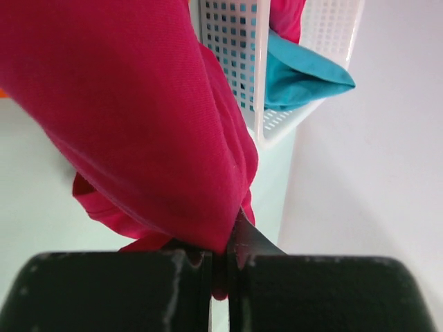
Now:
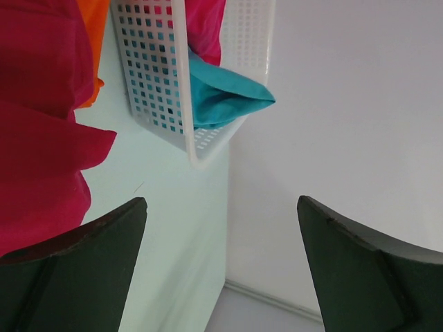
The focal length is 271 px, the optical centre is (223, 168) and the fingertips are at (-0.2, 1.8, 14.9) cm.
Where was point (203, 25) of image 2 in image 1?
[287, 2]
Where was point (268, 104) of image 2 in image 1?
[347, 89]
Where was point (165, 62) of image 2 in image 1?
[244, 35]
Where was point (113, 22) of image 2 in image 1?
out of view
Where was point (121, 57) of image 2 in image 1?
[202, 31]
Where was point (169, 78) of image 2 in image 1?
[246, 52]
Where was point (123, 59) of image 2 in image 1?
[203, 32]
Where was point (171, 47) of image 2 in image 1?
[252, 19]
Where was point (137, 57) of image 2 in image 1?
[217, 31]
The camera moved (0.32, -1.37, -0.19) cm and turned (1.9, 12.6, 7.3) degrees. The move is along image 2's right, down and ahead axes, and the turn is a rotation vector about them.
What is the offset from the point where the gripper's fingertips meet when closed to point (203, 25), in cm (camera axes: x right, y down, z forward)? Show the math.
In image 1: (287, 2)
Lens distortion: small, but the shift is too small to rely on once the turn is undone
Depth by eye ≈ 33.4 cm
Right of the camera = (x - centre x) * depth / focal length = (203 - 223) * 33.4 / 271 = -2.5 cm
Down from the camera = (y - centre y) * depth / focal length = (25 - 168) * 33.4 / 271 = -17.6 cm
From the fingertips = (right, down, depth) - fingertips = (-2.5, -17.6, 33.4) - (-0.2, 1.8, 14.9) = (-2.3, -19.4, 18.5) cm
Is that point where the fingertips would close? no
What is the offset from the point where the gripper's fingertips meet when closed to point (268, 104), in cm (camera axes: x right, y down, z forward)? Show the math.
In image 1: (347, 89)
Lens distortion: small
With the camera's turn undone = (347, 89) rotated by (-1.9, -12.6, -7.3) degrees = (271, 93)
Parallax in y = 93 - 104 = -11 px
Pixels from centre = 93 - 168 = -75 px
Depth = (focal length * move down - pixels from centre * move ahead) / parallax = (271 * (-1.37) - (-75) * (-0.19)) / (-11) = (-371.27 - 14.25) / (-11) = -385.52 / (-11) = 35.0 cm
Right of the camera = (x - centre x) * depth / focal length = (268 - 223) * 35.0 / 271 = 5.8 cm
Down from the camera = (y - centre y) * depth / focal length = (104 - 168) * 35.0 / 271 = -8.3 cm
From the fingertips = (right, down, depth) - fingertips = (5.8, -8.3, 35.0) - (-0.2, 1.8, 14.9) = (6.0, -10.1, 20.1) cm
Is that point where the fingertips would close? no
